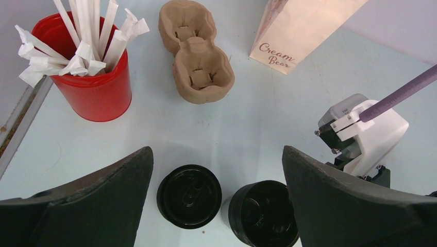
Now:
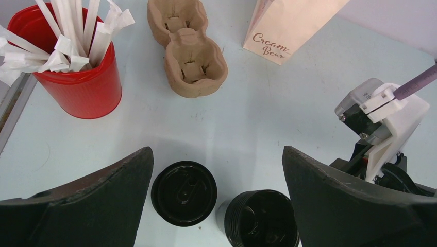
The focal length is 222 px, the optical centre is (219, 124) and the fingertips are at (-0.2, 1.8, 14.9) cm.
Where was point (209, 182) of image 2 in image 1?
[214, 186]
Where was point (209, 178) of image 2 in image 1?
[214, 182]
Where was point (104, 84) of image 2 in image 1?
[116, 89]
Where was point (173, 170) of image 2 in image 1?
[179, 173]
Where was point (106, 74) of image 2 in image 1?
[118, 79]
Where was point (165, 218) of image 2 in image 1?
[170, 220]
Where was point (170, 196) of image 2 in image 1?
[175, 199]
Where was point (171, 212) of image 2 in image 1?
[176, 215]
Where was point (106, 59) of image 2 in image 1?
[120, 65]
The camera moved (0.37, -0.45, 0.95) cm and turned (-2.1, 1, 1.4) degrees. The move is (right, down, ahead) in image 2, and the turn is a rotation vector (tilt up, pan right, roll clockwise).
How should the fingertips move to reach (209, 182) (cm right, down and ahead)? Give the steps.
Match in image 1: (214, 186)
Lens distortion: small
Without the rotation = (214, 186) rotated by (2.1, -1, -1.4) degrees = (212, 177)
Shift in y = 177 - 182 = -5 px, too small to triangulate
Estimated depth: about 33.0 cm
Right of the camera = (x - centre x) * depth / focal length = (209 - 219) * 33.0 / 222 = -1.5 cm
Down from the camera = (y - centre y) * depth / focal length = (182 - 124) * 33.0 / 222 = 8.6 cm
From the fingertips = (right, down, depth) - fingertips = (-1.5, 8.6, 33.0) - (-0.2, 1.8, 14.9) = (-1.3, 6.8, 18.1) cm
Would the fingertips close on that exact spot? no
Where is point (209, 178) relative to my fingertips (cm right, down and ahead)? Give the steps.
Match in image 1: (214, 182)
Lens distortion: small
Without the rotation = (214, 182) rotated by (2.1, -1, -1.4) degrees = (211, 174)
Shift in y = 174 - 178 = -4 px, too small to triangulate
Estimated depth: about 33.1 cm
Right of the camera = (x - centre x) * depth / focal length = (209 - 219) * 33.1 / 222 = -1.5 cm
Down from the camera = (y - centre y) * depth / focal length = (178 - 124) * 33.1 / 222 = 8.1 cm
From the fingertips = (right, down, depth) - fingertips = (-1.5, 8.1, 33.1) - (-0.2, 1.8, 14.9) = (-1.3, 6.3, 18.2) cm
Would the fingertips close on that exact spot? no
